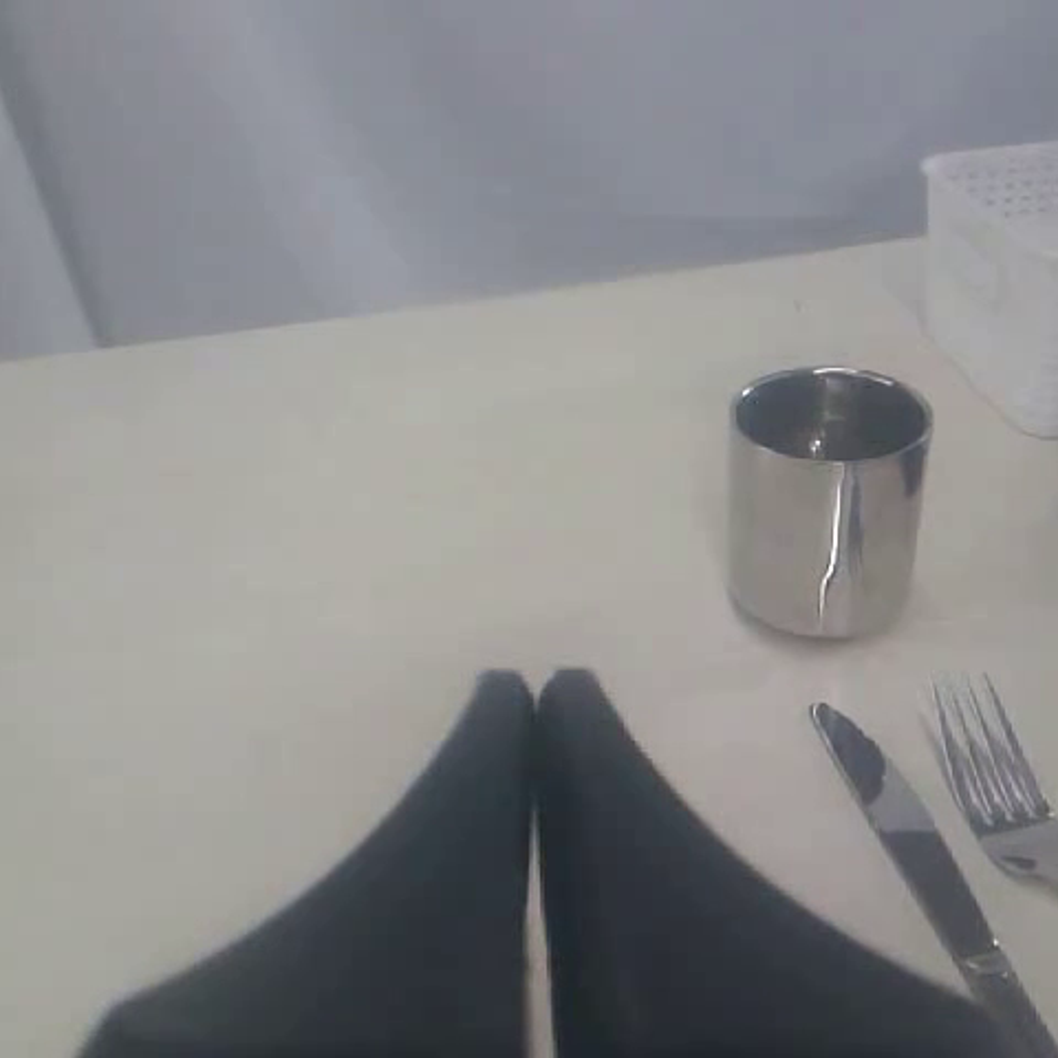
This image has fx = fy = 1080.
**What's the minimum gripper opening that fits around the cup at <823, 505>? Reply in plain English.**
2.4 in or so.

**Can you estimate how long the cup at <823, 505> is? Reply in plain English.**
Roughly 3.7 in at its longest.

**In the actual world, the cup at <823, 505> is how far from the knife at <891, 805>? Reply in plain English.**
Straight line: 3.6 in.

